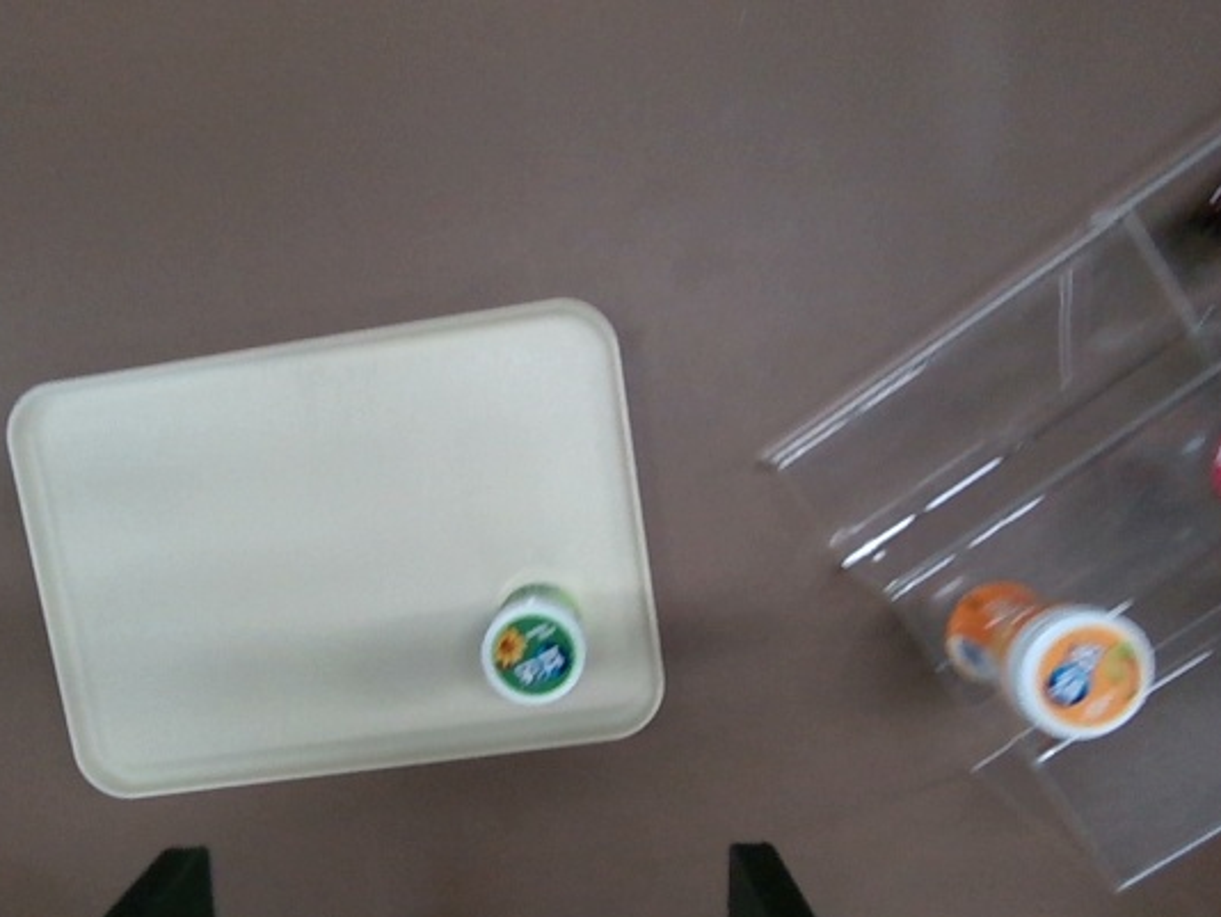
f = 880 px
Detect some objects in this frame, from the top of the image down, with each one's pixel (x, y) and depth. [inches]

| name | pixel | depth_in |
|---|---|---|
| white rectangular tray | [289, 561] | 21.8 |
| white bottle green label | [531, 655] | 18.4 |
| orange bottle white cap | [1075, 673] | 14.4 |

